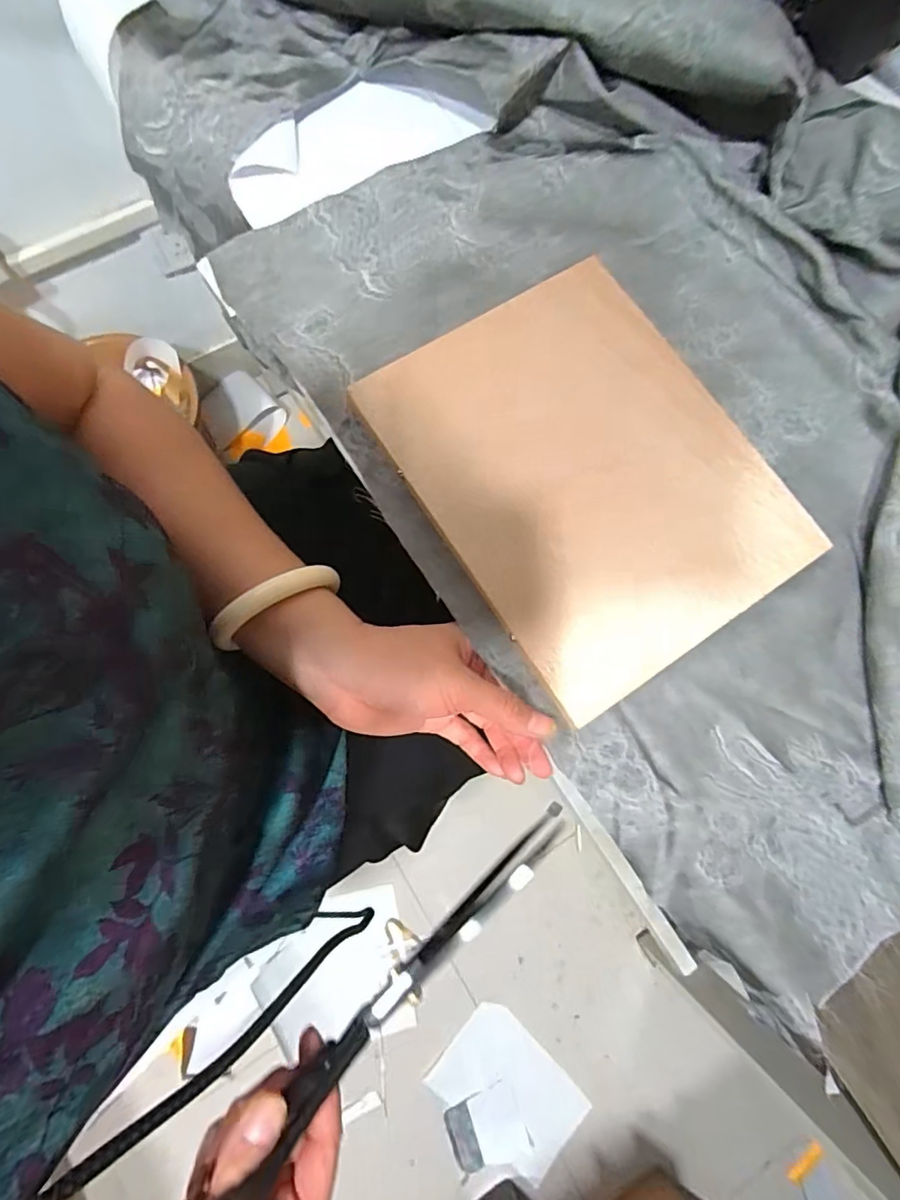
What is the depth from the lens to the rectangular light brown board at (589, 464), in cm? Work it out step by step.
Edges: (482, 314), (705, 640)
Physical size across the view ≈ 25.4 cm
Size in the image = √((705 - 482)² + (640 - 314)²) = 395 px
Focal length ≈ 530 px
Distance from the camera = focal length · physical size / size in the image = 530 · 25.4 / 395 = 34.1 cm
